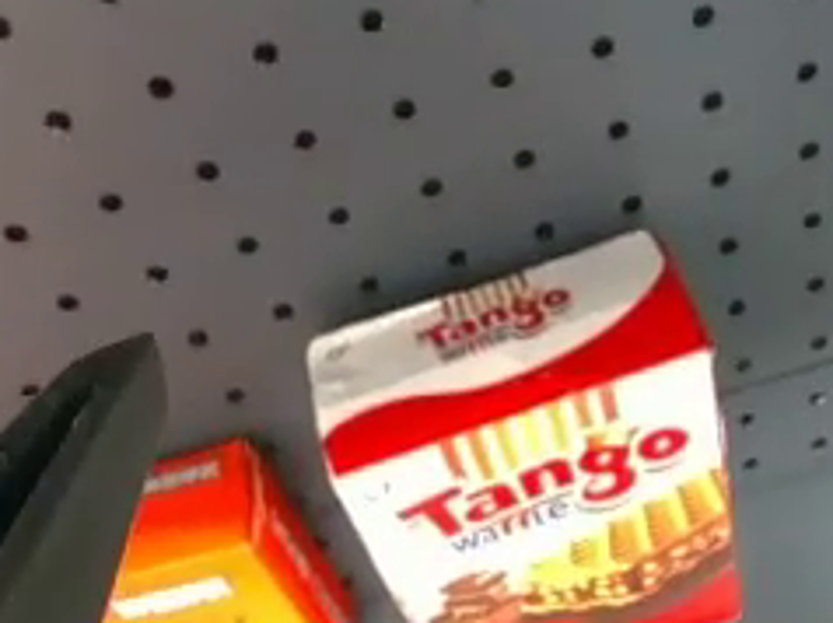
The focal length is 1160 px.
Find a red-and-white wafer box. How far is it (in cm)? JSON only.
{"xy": [512, 400], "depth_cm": 28.2}
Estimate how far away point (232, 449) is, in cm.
34.2
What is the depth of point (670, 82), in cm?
28.8
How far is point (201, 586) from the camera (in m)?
0.328
